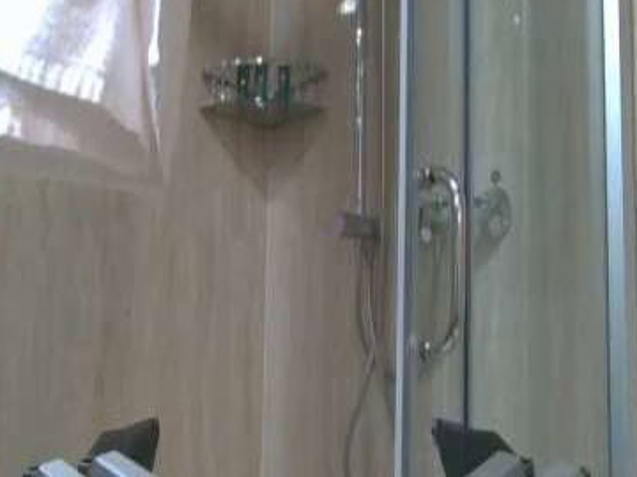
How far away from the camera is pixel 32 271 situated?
110.1 cm

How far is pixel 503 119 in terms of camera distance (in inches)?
40.60

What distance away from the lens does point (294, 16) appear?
1.464 metres

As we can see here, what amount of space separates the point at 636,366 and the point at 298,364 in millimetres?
721

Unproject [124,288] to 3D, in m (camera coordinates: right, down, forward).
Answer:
(-0.422, 0.083, 1.232)

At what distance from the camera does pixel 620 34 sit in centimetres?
85.3

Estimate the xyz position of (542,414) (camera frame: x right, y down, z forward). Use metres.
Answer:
(0.354, 0.210, 0.947)

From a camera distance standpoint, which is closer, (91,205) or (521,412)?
(521,412)

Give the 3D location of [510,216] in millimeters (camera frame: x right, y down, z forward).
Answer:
(323, -27, 1009)

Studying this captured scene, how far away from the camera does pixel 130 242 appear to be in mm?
1243

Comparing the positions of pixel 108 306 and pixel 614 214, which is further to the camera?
pixel 108 306

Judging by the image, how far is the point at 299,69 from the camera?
4.475 feet

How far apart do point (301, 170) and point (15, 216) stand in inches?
25.36

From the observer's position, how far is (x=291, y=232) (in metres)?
1.423

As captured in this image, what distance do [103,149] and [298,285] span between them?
3.118 ft

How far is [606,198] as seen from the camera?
0.859 meters

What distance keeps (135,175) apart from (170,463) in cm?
92.1

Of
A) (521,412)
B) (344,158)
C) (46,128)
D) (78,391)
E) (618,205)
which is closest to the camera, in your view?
(46,128)

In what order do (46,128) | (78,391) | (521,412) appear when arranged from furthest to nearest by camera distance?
1. (78,391)
2. (521,412)
3. (46,128)

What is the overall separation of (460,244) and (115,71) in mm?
376

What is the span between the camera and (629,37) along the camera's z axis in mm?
862

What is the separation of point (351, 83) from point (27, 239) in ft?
2.365

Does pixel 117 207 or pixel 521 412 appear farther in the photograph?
pixel 117 207
